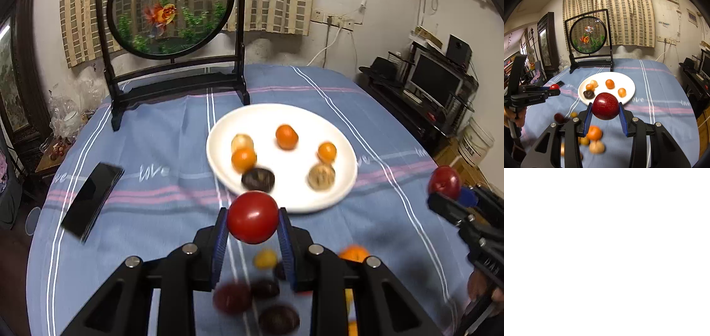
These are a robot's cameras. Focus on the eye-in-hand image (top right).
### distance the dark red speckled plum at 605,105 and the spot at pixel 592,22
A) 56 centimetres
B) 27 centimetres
A) 56 centimetres

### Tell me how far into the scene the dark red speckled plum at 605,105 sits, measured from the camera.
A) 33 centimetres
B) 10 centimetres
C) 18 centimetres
B) 10 centimetres

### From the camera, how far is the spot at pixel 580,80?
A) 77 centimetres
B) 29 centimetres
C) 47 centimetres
C) 47 centimetres

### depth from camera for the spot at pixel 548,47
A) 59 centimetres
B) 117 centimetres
B) 117 centimetres

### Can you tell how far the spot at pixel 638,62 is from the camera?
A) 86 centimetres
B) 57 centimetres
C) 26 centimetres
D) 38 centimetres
B) 57 centimetres

